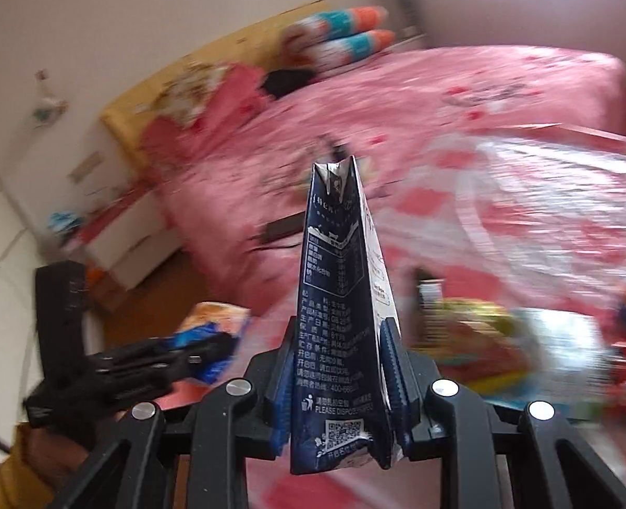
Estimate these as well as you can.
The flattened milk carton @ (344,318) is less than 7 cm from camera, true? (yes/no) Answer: no
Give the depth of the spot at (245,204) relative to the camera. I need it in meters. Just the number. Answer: 0.832
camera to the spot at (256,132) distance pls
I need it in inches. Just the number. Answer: 56.0
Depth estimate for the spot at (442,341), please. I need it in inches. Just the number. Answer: 7.8
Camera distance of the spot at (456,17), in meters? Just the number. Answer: 1.989
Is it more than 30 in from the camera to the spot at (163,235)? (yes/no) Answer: yes
